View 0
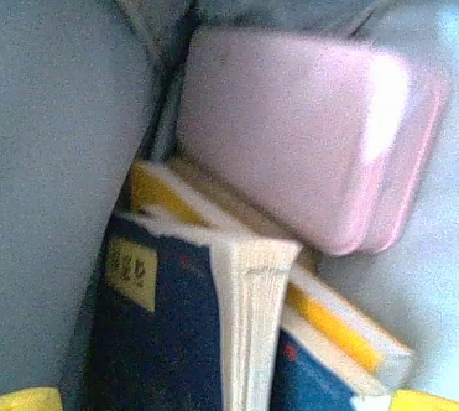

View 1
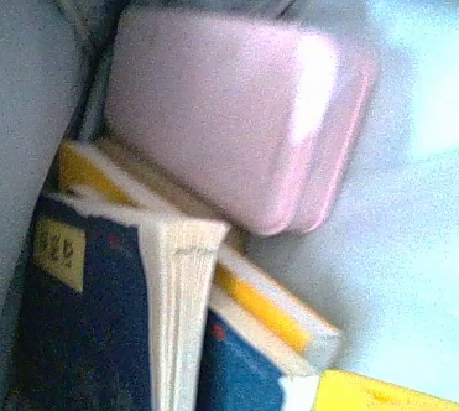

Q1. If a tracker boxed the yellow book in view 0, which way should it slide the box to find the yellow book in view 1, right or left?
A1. left

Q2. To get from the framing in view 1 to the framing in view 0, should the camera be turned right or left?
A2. left

